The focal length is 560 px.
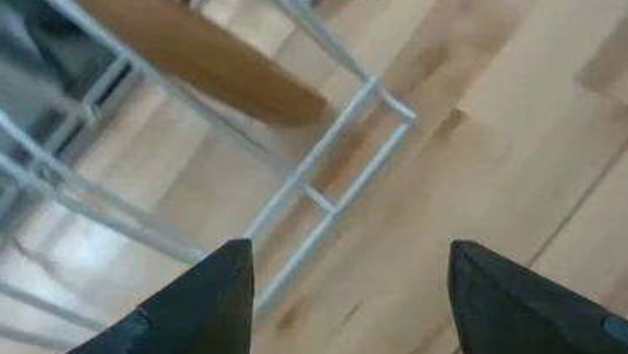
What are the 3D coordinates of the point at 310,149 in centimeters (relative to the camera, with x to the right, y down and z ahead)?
(-0.3, -1.8, 35.6)

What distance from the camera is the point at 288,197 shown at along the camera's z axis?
34.9cm

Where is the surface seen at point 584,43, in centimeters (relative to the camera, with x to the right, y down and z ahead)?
(14.4, -7.1, 29.6)

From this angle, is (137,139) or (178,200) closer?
(178,200)

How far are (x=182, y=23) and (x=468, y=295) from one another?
202 mm

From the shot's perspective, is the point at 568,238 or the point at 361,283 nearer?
the point at 568,238

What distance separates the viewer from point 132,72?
47.2 cm

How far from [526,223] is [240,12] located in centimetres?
27.8

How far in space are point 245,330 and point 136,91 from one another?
407 millimetres

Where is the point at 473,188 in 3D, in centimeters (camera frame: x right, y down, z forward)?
(8.4, 0.6, 29.6)

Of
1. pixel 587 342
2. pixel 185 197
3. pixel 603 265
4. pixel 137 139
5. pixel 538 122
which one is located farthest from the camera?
pixel 137 139

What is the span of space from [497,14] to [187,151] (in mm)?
232

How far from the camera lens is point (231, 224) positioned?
0.365 meters

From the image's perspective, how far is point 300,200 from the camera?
1.127 feet

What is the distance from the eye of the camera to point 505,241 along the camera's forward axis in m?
0.277

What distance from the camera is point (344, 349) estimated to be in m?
0.296

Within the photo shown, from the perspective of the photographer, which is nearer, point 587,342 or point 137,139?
point 587,342

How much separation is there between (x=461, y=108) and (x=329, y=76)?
0.316ft

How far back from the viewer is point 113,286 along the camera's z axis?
396 mm

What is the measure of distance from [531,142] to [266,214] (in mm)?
162

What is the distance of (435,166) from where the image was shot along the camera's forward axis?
0.311 metres

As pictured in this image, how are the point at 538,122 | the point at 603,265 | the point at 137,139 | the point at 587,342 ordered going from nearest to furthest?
the point at 587,342, the point at 603,265, the point at 538,122, the point at 137,139

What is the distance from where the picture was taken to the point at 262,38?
16.41 inches
